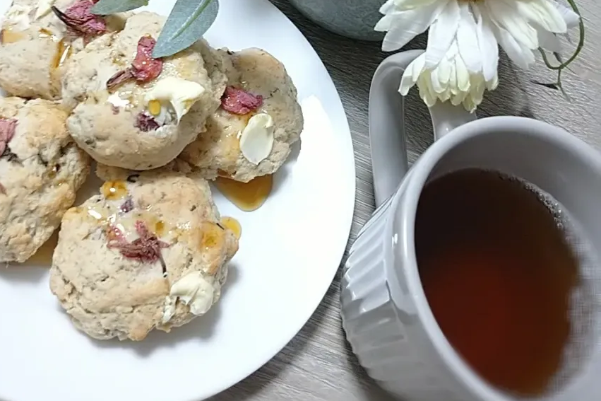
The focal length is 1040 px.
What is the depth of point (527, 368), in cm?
34.5
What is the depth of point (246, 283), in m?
0.382
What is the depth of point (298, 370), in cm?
39.3
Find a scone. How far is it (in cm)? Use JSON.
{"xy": [141, 255], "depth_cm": 35.8}
